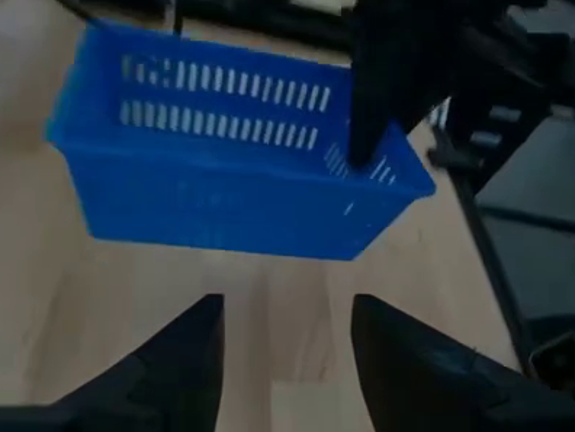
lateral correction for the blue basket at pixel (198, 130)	left: 41 mm
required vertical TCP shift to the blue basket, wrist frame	up: 21 mm
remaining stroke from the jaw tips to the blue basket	173 mm
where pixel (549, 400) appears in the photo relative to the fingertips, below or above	below
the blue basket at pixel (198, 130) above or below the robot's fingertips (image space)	above
